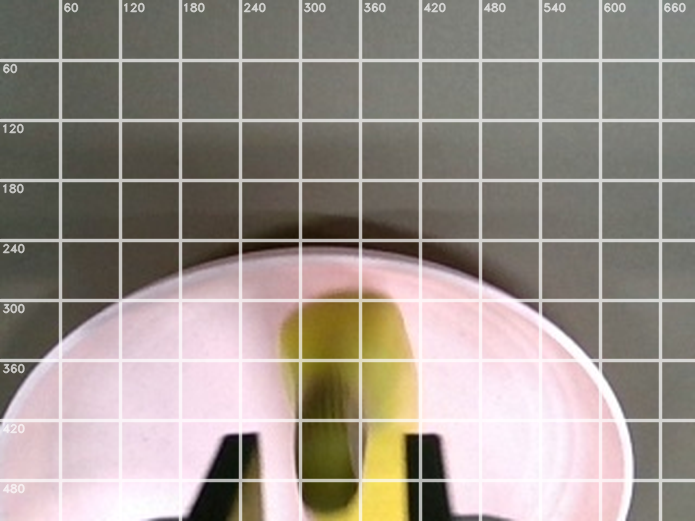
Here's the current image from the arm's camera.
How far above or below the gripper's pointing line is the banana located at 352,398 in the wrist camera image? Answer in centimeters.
Move 0.9 cm up.
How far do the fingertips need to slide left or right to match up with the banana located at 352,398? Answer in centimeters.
Best guess: 0.3 cm to the right.
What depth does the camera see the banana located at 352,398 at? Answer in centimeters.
18.8 cm from the camera.
